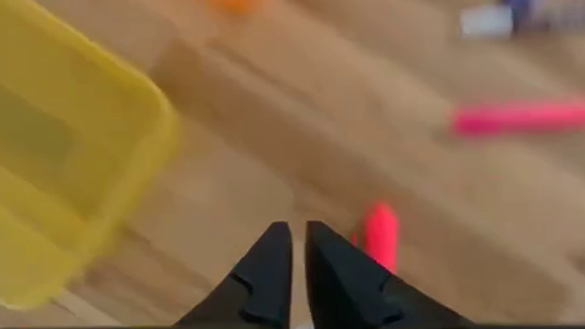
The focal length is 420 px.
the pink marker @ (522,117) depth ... 25.6 centimeters
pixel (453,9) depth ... 26.0 centimeters
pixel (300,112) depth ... 25.5 centimeters
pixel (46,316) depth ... 24.4 centimeters
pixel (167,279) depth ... 24.9 centimeters
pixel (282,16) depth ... 25.4 centimeters
